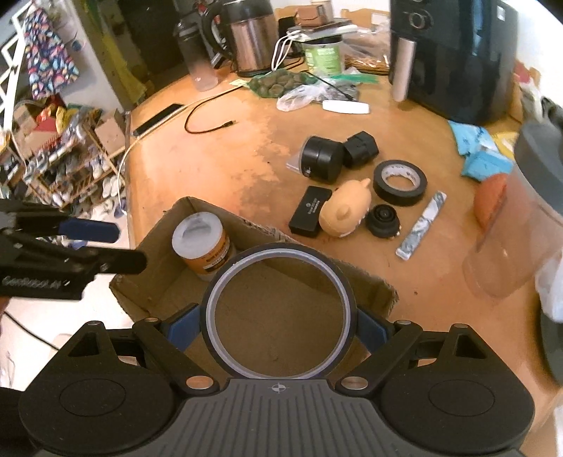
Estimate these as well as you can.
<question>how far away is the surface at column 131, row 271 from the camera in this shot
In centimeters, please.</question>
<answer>around 16.3 cm</answer>
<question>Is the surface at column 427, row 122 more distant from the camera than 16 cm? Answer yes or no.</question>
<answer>yes</answer>
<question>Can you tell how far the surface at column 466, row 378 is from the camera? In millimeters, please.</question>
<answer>around 47 mm</answer>
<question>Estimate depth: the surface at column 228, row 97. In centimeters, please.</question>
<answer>around 58.6 cm</answer>
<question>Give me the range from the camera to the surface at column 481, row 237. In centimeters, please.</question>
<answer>around 20.1 cm</answer>
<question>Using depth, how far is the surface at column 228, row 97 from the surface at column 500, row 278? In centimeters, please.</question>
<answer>around 66.1 cm</answer>
